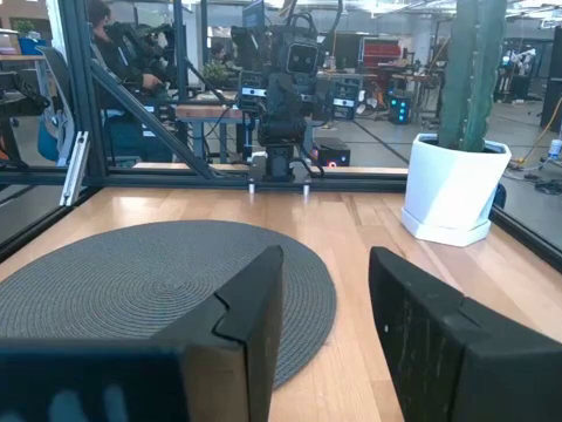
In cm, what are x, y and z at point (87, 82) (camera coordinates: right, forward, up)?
(-34.5, 68.1, 22.8)

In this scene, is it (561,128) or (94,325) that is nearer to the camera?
(94,325)

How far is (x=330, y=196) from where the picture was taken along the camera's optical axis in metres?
0.74

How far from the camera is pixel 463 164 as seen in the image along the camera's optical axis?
0.50 meters

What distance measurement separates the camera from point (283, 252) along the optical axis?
517 millimetres

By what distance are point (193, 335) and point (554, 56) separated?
4.40 metres

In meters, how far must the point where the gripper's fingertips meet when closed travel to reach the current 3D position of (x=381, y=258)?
0.02

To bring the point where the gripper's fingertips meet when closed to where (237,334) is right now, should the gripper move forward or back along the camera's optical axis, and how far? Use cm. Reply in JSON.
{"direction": "back", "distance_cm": 4.6}

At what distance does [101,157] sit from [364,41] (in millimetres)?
3502

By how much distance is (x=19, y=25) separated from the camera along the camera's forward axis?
2577 mm

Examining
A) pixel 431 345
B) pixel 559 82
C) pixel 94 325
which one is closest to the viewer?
pixel 431 345

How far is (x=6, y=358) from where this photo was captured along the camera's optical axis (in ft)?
0.12

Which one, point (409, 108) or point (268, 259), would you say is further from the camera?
point (409, 108)

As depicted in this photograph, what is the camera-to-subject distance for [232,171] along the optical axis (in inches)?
31.45

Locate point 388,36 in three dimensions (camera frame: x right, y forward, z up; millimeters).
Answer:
(1057, 3717, 1714)

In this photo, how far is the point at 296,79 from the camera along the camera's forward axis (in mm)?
573

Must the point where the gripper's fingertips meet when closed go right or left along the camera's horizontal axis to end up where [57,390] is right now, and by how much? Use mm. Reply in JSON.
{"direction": "left", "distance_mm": 35}

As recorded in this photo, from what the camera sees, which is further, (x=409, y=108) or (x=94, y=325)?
(x=409, y=108)

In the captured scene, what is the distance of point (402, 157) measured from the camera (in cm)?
304.3

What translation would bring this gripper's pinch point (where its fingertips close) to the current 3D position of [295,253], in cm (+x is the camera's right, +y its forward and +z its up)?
(0.7, 40.6, -3.9)

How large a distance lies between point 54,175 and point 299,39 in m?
0.52

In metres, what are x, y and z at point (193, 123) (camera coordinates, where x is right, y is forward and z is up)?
(-0.473, 2.080, 0.474)

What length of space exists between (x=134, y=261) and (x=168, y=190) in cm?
29.3

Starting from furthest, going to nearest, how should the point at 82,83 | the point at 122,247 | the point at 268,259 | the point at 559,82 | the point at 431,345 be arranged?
the point at 559,82 → the point at 82,83 → the point at 122,247 → the point at 268,259 → the point at 431,345

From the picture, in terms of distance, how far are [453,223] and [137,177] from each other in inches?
22.85

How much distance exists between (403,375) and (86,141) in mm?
738

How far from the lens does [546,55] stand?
3703 mm
